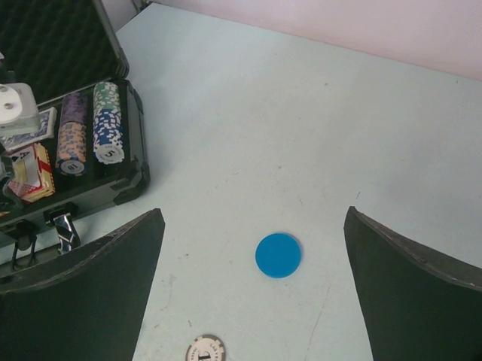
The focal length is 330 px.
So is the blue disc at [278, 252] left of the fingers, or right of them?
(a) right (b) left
a
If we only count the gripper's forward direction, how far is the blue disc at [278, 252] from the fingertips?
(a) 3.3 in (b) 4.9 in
a
